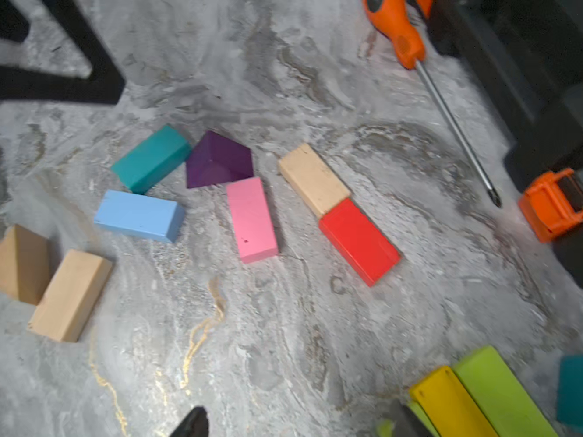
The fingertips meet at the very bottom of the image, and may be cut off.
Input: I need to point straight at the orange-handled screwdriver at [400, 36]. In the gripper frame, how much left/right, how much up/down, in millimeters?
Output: 90 mm right, 137 mm up.
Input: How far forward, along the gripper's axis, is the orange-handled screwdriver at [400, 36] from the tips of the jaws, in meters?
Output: Around 0.270 m.
